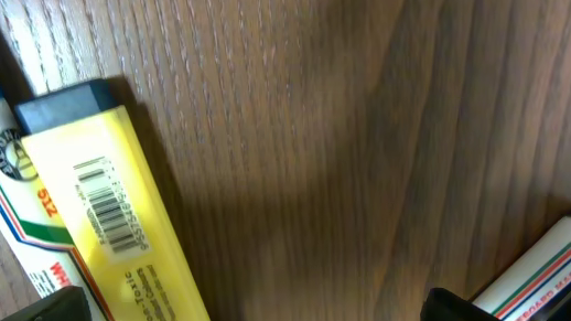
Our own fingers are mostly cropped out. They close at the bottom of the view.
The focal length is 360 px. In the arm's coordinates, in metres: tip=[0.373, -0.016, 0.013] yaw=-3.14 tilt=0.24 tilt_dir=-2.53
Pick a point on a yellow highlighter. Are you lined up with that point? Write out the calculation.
Yellow highlighter: pixel (81, 142)
Going straight down, the gripper lands at: (234, 260)
Offset right in the image: about -0.039 m
Offset up in the image: about 0.044 m
Image right, in the arm's axes = (cos(yaw), sin(yaw)) = (cos(-3.14), sin(-3.14)) = (-1.000, -0.002)
Image up, in the arm's axes = (-sin(yaw), cos(yaw)) = (0.002, -1.000)
Move = offset right * image right + offset up * image up = -0.039 * (-1.000, -0.002) + 0.044 * (0.002, -1.000) = (0.039, -0.044) m
Goal = tip + move = (0.373, -0.016) + (0.039, -0.044) = (0.412, -0.060) m
Distance to move = sqrt(0.039^2 + (-0.044)^2) = 0.059 m
Lined up (within 0.02 m)? 0.059 >= 0.02, so no
